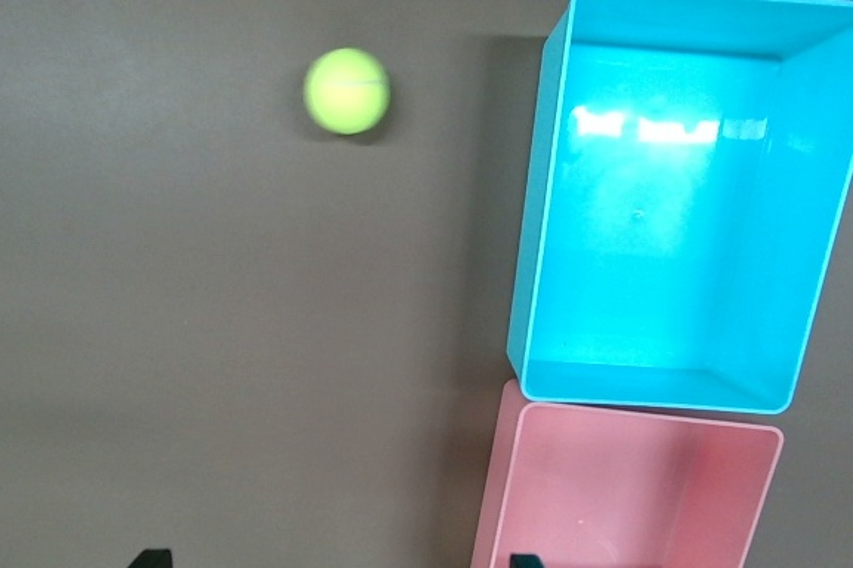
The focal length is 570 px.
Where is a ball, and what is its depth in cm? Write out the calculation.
Location: (349, 90)
Endpoints: (303, 91), (389, 91)
Size in the image = 389 - 303 = 86 px
Physical size ≈ 7.4 cm
Depth = focal length × physical size / size in the image = 570 × 7.4 / 86 = 49.0 cm
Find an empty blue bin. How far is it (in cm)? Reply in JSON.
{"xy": [676, 224], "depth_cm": 55.8}
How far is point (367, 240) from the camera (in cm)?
55.7
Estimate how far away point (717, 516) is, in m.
0.576
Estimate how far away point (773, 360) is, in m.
0.512
